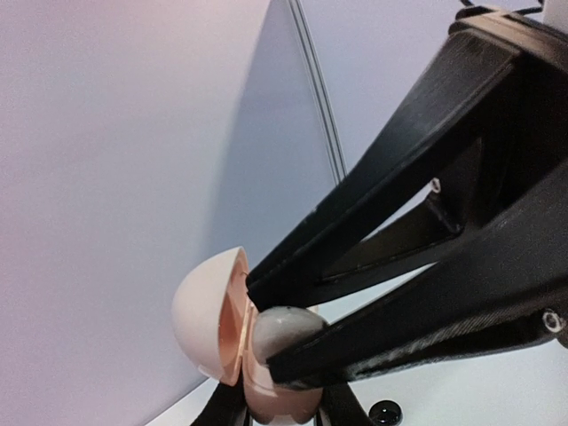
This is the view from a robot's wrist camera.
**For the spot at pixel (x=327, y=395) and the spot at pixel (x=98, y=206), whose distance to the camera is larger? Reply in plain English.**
The spot at pixel (x=98, y=206) is further.

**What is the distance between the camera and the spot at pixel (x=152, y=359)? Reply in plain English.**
It's roughly 468mm from the lens.

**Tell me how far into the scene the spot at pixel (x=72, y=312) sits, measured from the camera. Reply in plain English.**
Around 375mm.

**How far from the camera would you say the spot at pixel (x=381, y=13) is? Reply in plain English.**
Its depth is about 636mm.

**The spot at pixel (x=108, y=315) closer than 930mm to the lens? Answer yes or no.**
Yes

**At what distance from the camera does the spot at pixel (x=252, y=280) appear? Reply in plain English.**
It's about 63mm away.

